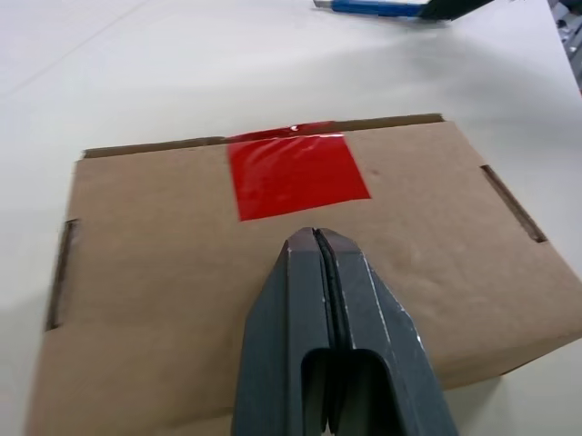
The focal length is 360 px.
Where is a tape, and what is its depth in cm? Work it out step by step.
Location: (296, 173)
Edges: (233, 183), (357, 164)
Size in the image = sqrt((357 - 233)^2 + (183 - 164)^2) = 125 px
Physical size: about 4.2 cm
Depth = focal length * physical size / size in the image = 360 * 4.2 / 125 = 12.1 cm
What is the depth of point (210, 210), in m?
0.109
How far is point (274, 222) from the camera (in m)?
0.108
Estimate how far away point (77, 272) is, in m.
0.096
